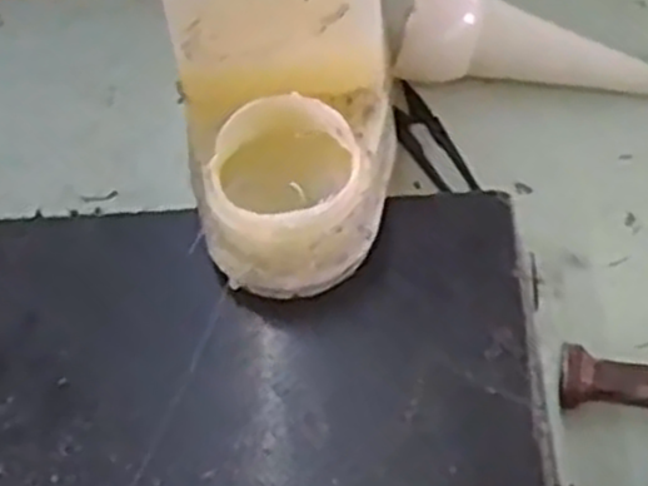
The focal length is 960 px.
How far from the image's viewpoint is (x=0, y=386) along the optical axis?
0.456m

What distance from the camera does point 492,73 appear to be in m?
0.540

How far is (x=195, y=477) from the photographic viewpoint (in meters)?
0.429

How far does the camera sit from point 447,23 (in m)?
0.518

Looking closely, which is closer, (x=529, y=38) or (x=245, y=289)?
(x=245, y=289)

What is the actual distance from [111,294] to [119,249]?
0.082 ft

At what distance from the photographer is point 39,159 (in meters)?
0.560

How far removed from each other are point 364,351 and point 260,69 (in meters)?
0.142

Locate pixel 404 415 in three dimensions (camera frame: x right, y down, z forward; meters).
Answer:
(0.036, 0.076, 0.436)

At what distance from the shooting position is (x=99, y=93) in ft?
1.894

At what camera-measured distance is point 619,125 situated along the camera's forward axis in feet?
1.750

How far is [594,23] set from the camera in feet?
1.848

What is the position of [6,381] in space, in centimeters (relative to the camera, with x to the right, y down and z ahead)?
(-14.6, 6.3, 45.7)

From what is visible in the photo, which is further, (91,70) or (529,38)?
(91,70)

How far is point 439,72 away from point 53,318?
0.242m

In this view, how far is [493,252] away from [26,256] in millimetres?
234

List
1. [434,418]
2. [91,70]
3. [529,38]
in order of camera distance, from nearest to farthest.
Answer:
[434,418], [529,38], [91,70]

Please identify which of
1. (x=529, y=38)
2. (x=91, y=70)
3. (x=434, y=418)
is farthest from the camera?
(x=91, y=70)

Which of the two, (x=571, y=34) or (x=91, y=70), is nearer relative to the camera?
(x=571, y=34)

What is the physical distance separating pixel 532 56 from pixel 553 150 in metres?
0.056

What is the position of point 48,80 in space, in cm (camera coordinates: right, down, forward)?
(-16.9, -10.0, 59.0)

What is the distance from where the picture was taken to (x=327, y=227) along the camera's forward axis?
1.423ft

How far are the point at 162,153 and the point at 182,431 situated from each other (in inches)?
7.12
